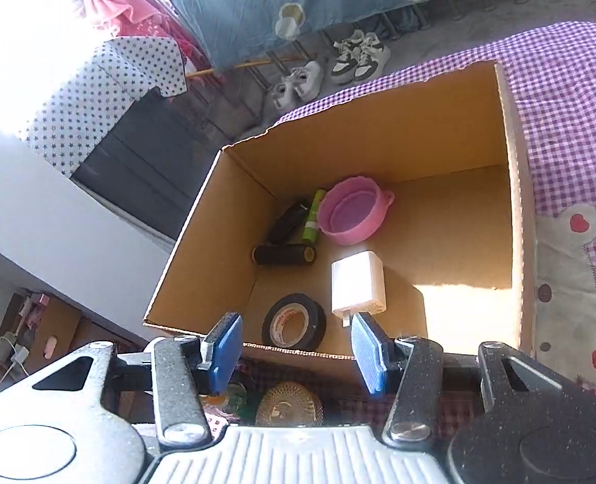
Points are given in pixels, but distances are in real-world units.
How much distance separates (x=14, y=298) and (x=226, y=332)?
1.470 m

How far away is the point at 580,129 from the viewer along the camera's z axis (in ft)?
0.894

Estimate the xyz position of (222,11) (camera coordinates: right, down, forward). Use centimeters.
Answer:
(-32.5, -98.9, 142.9)

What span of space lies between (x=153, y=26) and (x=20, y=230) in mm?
1236

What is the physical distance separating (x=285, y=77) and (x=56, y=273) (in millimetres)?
1198

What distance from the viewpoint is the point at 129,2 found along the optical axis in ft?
4.624

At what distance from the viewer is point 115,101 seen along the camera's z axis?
1050mm

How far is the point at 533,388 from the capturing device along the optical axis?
71 millimetres

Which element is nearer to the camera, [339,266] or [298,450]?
[298,450]

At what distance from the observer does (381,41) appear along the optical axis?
141.4 centimetres

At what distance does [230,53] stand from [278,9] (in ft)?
1.051

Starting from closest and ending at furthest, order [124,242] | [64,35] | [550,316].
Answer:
[550,316]
[124,242]
[64,35]

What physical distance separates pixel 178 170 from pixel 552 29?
1185 millimetres

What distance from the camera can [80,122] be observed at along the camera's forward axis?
0.972m

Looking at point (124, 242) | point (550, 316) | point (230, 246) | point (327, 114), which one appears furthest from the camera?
point (124, 242)

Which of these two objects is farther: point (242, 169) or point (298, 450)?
point (242, 169)

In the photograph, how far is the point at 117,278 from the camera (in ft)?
3.265

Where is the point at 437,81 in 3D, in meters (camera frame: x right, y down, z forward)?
(0.105, -0.120, 0.259)

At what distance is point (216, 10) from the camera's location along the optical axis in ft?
4.692

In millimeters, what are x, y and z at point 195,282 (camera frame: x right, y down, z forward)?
(-99, 39, 364)

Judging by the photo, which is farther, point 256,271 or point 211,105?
point 211,105

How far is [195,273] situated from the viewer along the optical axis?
367 millimetres

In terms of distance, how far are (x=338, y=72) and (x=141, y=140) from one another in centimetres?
79.9
